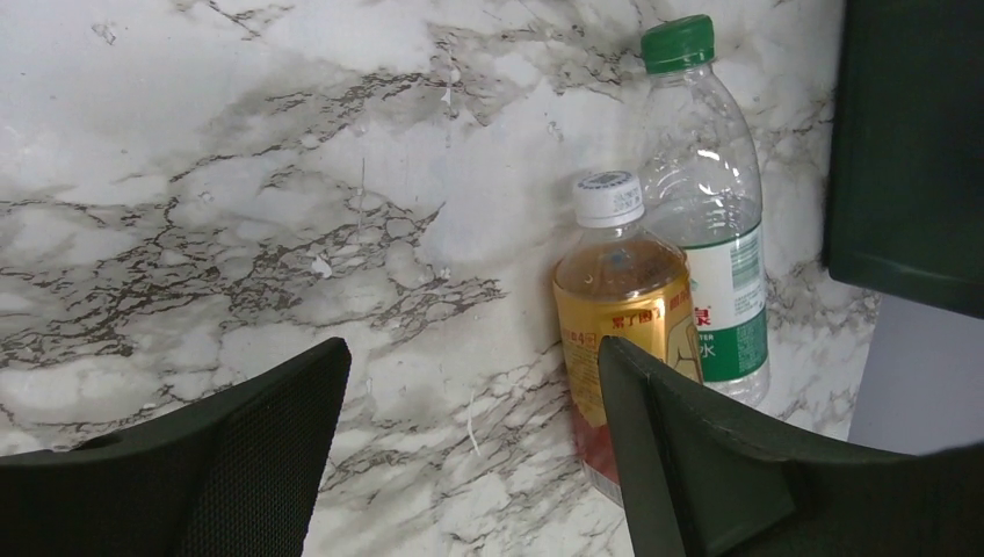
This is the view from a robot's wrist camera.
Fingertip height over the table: 76 mm
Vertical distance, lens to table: 193 mm
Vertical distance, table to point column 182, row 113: 0 mm
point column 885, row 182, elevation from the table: 46 mm
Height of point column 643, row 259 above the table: 53 mm
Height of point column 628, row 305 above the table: 56 mm
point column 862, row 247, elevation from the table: 36 mm
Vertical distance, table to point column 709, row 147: 45 mm
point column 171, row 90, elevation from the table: 0 mm
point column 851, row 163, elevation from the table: 20 mm
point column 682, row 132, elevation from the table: 36 mm
